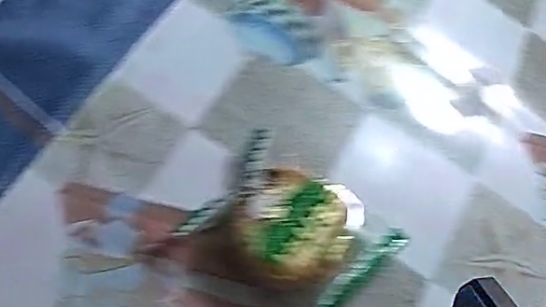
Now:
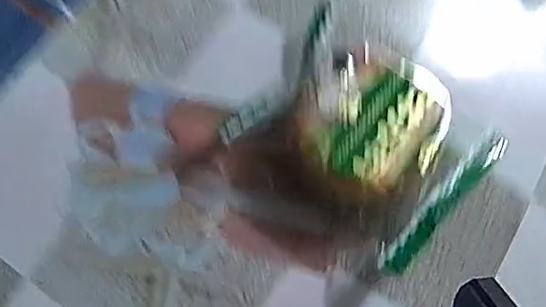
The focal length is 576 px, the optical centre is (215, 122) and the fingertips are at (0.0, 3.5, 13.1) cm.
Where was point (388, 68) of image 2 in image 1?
[311, 177]
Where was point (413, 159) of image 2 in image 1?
[331, 249]
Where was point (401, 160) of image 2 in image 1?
[321, 250]
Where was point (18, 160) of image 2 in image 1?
[19, 250]
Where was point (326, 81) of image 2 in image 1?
[261, 189]
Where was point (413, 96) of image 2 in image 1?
[330, 200]
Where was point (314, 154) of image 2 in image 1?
[249, 246]
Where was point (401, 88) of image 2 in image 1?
[321, 193]
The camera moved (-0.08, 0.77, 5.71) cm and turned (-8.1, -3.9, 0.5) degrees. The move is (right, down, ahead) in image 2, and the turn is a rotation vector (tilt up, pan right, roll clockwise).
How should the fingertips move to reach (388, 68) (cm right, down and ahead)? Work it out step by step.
In image 1: (311, 177)
Lens distortion: too large to triangulate
Estimated depth: about 18.4 cm
Right of the camera: about 5.7 cm
Down from the camera: about -1.8 cm
From the fingertips = (right, down, depth) - fingertips = (5.7, -1.8, 18.4) - (0.0, 3.5, 13.1) = (5.7, -5.3, 5.3) cm
Would closing now pinch that exact spot? no
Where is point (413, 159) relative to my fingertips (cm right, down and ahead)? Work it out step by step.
In image 1: (331, 249)
Lens distortion: too large to triangulate
Estimated depth: about 17.6 cm
Right of the camera: about 6.3 cm
Down from the camera: about 1.2 cm
From the fingertips = (right, down, depth) - fingertips = (6.3, 1.2, 17.6) - (0.0, 3.5, 13.1) = (6.3, -2.3, 4.5) cm
Would closing now pinch that exact spot? no
